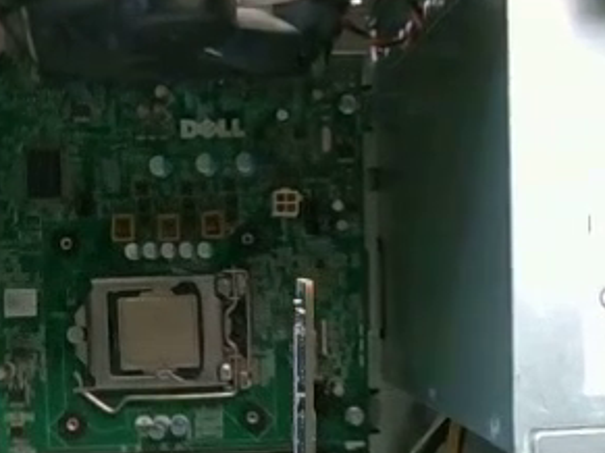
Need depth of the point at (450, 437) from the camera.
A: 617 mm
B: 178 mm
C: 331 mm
C
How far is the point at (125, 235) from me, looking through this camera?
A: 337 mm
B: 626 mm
A
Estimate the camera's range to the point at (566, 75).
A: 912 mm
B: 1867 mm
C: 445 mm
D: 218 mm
D
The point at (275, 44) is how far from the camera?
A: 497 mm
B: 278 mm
B
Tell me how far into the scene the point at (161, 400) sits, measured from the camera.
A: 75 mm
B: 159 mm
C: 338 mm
C
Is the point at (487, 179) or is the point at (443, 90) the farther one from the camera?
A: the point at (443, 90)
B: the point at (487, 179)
A
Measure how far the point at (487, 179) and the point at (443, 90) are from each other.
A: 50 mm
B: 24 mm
A
